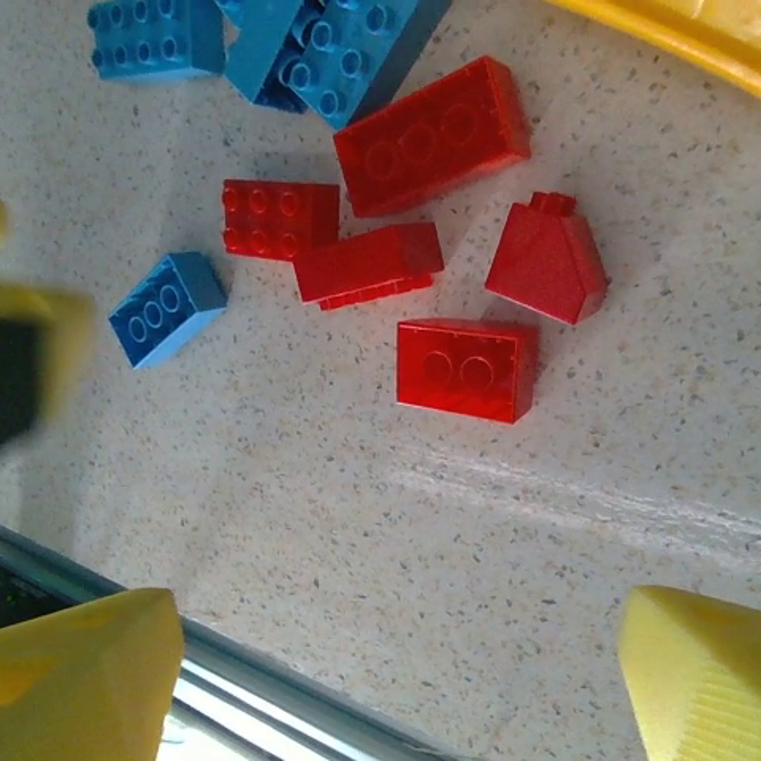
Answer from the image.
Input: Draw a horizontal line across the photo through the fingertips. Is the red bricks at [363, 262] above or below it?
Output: In the photo, the red bricks at [363, 262] is above the fingertips.
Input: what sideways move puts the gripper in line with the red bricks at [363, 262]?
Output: Just about 11 mm to the left.
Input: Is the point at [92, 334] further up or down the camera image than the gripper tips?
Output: The point at [92, 334] is further up in the camera image.
